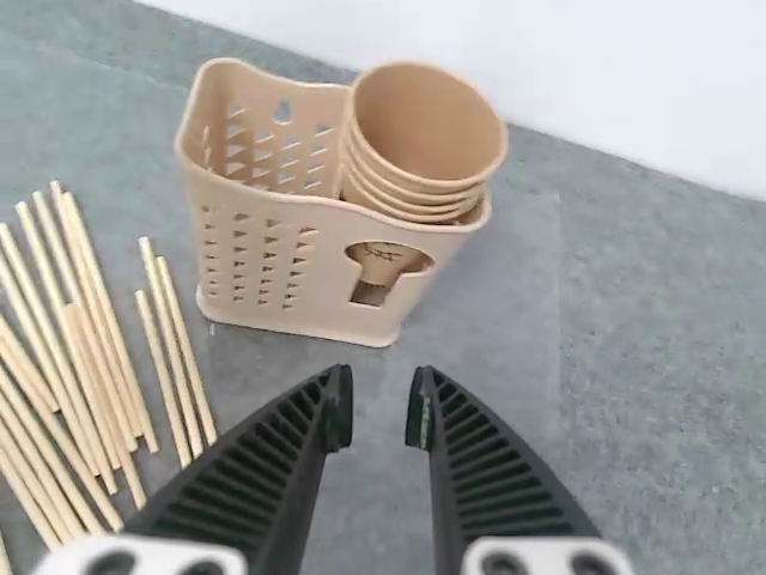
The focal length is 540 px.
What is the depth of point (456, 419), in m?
0.11
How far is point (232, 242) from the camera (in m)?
0.28
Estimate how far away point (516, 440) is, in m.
0.10
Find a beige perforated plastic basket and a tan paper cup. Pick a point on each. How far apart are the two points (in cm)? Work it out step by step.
Beige perforated plastic basket: at (256, 143), depth: about 30.9 cm
Tan paper cup: at (421, 126), depth: about 28.6 cm
Gap in the image plane: about 9.3 cm
Depth gap = 30.9 - 28.6 = 2.3 cm
Total distance = sqrt(gap in the image plane^2 + depth gap^2) = sqrt(9.3^2 + 2.3^2) = 9.6 cm
